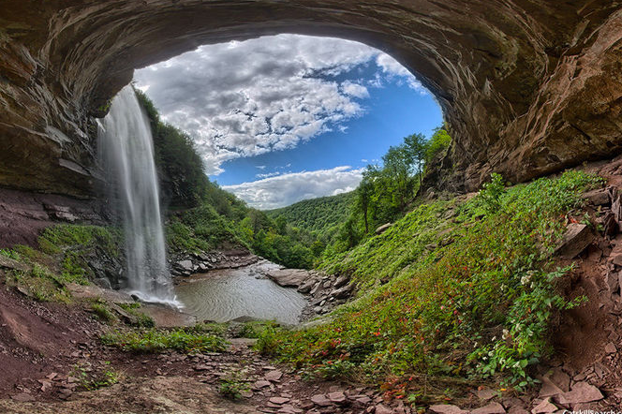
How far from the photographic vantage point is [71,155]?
14797 millimetres

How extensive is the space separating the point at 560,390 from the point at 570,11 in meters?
6.82

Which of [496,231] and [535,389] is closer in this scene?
[535,389]

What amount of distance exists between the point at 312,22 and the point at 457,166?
40.5 feet

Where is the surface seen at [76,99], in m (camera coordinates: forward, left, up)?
(13.09, 10.26, 4.69)

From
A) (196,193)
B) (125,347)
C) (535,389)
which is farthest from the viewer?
(196,193)

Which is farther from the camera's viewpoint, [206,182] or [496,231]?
[206,182]

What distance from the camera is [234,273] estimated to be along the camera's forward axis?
89.1 feet

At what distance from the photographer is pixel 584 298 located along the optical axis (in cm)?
342

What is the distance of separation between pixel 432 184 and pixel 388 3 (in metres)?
18.6

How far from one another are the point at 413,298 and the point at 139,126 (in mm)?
26737

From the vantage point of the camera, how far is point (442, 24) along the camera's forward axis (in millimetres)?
8033

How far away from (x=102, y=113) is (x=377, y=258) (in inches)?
669

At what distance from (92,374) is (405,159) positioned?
1188 inches

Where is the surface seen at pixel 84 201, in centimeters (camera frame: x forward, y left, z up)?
(1845, 1392, 31)

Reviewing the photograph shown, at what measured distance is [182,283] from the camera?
21768 mm

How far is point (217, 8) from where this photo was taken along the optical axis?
9.09 metres

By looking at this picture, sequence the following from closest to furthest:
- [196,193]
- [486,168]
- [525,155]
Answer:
[525,155] < [486,168] < [196,193]

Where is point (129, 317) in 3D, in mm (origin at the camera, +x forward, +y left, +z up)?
(8789, 5306, -3253)

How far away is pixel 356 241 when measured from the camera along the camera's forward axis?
3209cm

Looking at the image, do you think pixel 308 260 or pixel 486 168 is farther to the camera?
pixel 308 260

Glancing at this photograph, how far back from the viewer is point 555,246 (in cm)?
446

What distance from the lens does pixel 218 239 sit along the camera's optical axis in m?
34.8
